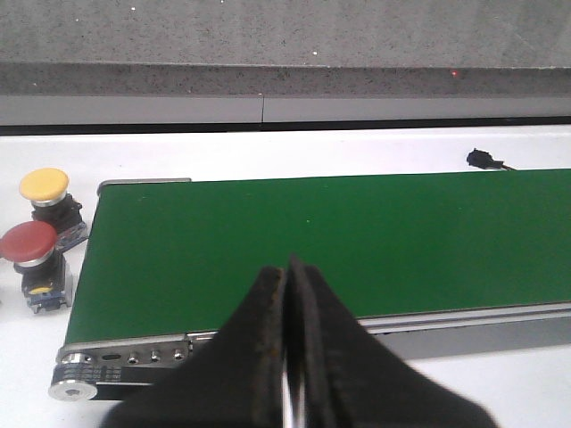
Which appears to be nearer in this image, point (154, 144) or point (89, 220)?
point (89, 220)

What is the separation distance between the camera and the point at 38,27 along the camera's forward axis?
52.1cm

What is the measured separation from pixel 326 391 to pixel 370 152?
0.512 m

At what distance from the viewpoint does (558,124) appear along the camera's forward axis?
645 mm

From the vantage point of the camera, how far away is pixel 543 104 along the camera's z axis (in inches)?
24.45

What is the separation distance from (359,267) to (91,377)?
7.75 inches

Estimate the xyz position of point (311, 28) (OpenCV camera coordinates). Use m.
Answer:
(0.034, -0.221, 0.587)

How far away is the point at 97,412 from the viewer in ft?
1.036

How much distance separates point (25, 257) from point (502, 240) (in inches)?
14.74

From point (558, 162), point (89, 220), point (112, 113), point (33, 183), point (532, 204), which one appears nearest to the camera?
point (33, 183)

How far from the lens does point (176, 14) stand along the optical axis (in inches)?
22.88

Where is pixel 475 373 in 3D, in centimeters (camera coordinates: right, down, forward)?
(15.3, 14.4, 35.6)

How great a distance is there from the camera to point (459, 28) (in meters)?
0.626

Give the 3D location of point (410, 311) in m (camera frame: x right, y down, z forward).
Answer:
(0.090, 0.085, 0.317)

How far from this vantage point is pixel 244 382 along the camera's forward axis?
0.065m

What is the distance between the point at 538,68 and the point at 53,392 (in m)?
0.611

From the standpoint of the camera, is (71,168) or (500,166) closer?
(71,168)

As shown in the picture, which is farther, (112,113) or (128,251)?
(112,113)

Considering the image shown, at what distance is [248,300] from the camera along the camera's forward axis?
3.81 inches

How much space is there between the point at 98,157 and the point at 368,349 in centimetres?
49.8

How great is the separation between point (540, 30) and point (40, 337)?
730 millimetres

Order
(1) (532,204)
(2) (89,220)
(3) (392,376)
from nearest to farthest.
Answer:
(3) (392,376) < (1) (532,204) < (2) (89,220)

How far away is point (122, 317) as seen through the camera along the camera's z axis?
294 millimetres
